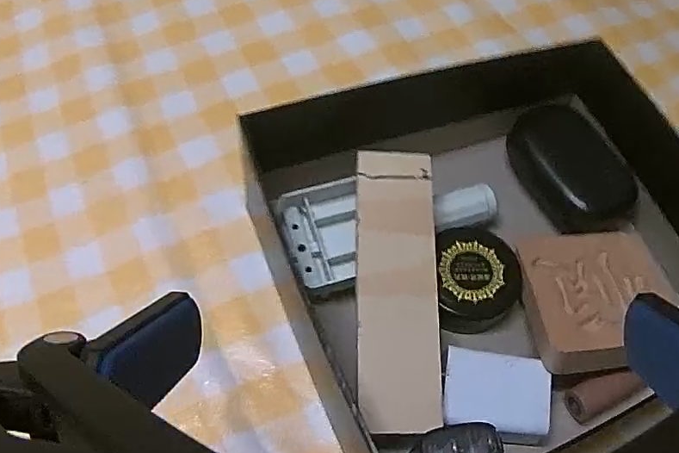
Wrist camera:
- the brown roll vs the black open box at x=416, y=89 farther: The black open box
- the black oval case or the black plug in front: The black plug
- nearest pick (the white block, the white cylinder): The white block
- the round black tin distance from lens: 11 inches
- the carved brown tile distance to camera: 11 inches
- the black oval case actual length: 3 inches
